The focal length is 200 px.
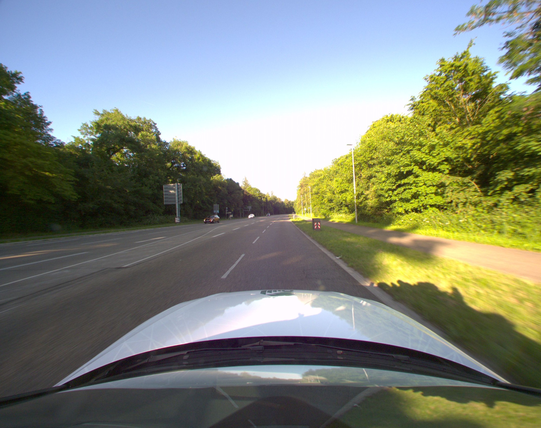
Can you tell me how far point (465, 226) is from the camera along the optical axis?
31.8 feet

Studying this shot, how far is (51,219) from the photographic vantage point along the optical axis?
19.4 m

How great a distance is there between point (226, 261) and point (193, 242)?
556 centimetres

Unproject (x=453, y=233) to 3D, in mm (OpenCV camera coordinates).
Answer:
(8489, 990, 9618)

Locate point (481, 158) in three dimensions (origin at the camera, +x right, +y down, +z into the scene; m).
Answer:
(14.44, -3.74, 14.08)

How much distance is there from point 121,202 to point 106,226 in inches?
132

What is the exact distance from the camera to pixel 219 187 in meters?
62.8

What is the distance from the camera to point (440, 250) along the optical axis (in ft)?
23.3

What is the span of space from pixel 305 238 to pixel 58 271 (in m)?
10.6

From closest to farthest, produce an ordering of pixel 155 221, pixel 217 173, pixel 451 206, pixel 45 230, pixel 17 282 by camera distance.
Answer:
pixel 17 282, pixel 451 206, pixel 45 230, pixel 155 221, pixel 217 173

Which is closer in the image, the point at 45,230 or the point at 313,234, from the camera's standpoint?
the point at 313,234

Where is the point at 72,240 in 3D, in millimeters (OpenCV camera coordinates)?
(-14446, 1925, 14474)

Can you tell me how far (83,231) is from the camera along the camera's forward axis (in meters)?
21.2

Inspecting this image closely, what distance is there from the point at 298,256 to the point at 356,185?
19.9 metres

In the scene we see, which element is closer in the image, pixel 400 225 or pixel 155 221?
pixel 400 225

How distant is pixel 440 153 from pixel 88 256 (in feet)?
63.2

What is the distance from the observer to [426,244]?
8.42m

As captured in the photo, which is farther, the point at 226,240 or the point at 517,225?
the point at 226,240

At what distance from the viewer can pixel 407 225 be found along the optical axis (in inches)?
546

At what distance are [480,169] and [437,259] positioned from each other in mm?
12695

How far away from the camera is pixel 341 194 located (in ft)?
81.2

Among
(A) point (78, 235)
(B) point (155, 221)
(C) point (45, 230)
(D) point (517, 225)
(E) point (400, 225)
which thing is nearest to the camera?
(D) point (517, 225)

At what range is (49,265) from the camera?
6644 mm
